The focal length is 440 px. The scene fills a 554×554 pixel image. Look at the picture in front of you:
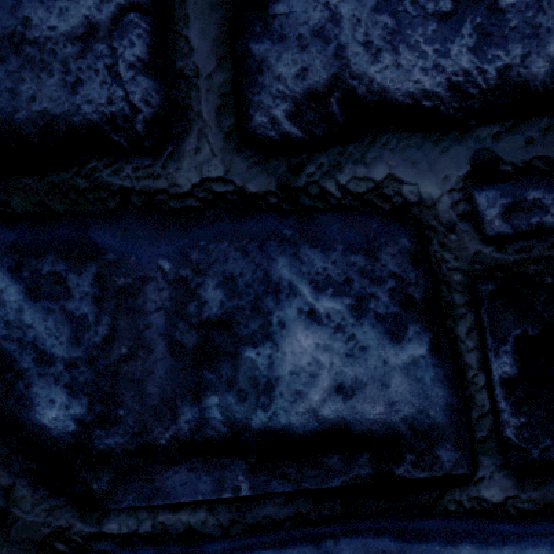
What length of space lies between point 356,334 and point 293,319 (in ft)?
0.37

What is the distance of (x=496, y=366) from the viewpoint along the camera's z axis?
0.75m

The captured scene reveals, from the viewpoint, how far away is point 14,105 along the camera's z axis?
0.74m

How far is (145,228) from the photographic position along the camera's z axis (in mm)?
756

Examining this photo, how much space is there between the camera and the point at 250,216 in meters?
0.75

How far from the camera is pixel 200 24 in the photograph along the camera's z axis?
0.72 m

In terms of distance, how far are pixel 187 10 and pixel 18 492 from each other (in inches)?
34.5

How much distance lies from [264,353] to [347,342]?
143mm

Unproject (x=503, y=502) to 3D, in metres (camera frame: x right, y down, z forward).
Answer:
(0.40, 0.39, 0.78)

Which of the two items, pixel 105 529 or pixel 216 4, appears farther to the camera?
pixel 105 529

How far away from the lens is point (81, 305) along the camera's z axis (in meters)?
0.78

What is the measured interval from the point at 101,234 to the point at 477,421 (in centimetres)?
72

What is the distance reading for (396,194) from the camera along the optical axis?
0.73m

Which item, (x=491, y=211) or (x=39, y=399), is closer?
(x=491, y=211)

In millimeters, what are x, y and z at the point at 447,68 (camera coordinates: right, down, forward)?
(286, -352, 703)

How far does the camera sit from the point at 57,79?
0.74 meters

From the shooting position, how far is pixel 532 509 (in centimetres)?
78

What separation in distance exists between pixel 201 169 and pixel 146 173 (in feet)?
0.30

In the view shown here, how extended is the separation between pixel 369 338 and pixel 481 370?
0.67 feet

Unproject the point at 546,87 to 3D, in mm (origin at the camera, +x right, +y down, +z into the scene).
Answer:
(454, -321, 698)
